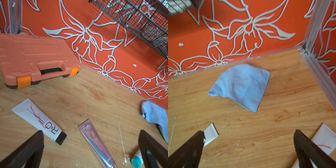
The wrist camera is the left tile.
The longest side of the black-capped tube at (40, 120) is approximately 160 mm.
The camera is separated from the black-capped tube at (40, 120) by 257 mm.
